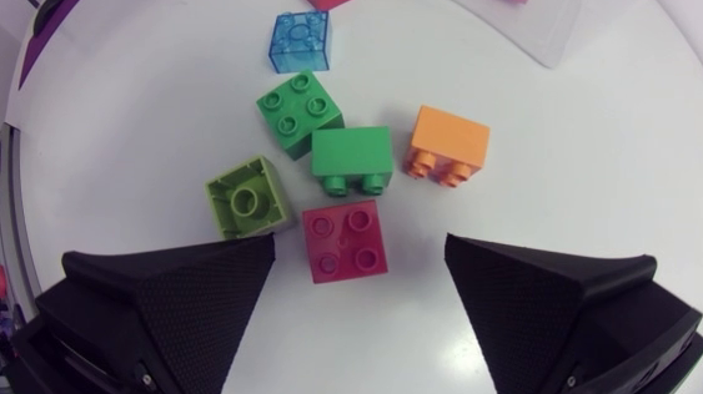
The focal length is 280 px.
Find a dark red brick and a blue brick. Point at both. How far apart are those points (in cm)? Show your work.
Dark red brick: at (345, 240), depth ≈ 11.3 cm
Blue brick: at (302, 40), depth ≈ 13.9 cm
Difference across the image ≈ 10.1 cm
Depth difference = 13.9 − 11.3 = 2.6 cm
Distance = √(difference across the image² + depth difference²) = √(10.1² + 2.6²) = 10.4 cm
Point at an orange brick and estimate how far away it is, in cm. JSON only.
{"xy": [450, 146], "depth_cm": 11.0}
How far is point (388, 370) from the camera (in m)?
0.115
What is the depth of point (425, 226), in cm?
13.3
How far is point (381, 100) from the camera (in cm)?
14.9
